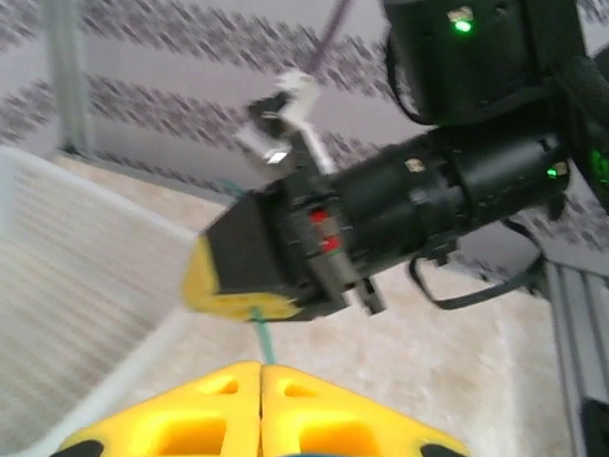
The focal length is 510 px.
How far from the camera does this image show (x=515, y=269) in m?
0.728

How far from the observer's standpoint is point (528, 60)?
8.35 inches

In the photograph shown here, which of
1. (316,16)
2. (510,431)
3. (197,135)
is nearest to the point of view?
(510,431)

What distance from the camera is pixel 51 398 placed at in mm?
440

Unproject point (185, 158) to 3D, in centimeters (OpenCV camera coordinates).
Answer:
(-18.5, -10.9, 77.6)

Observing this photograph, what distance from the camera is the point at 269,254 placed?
245 mm

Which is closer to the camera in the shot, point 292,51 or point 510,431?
point 510,431

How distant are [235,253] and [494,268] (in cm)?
57.1

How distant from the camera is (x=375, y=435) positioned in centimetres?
7.1

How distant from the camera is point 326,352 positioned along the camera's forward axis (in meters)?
0.539

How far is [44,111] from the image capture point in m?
0.726

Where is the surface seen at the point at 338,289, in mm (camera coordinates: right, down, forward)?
(15, 28, 243)

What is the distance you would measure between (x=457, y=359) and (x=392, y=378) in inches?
3.18

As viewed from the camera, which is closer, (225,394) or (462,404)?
(225,394)

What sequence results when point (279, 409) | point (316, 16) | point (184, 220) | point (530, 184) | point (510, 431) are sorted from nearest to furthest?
1. point (279, 409)
2. point (530, 184)
3. point (510, 431)
4. point (316, 16)
5. point (184, 220)

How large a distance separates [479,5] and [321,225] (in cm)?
10.6

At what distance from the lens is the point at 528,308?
0.634 metres

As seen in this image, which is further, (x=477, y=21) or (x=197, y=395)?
(x=477, y=21)

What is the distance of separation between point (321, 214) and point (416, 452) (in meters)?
0.164

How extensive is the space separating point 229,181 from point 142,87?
190 millimetres

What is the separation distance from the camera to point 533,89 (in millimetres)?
218

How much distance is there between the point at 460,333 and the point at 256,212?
1.332 ft

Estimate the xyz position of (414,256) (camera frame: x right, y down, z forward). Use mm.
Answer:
(53, 14, 254)
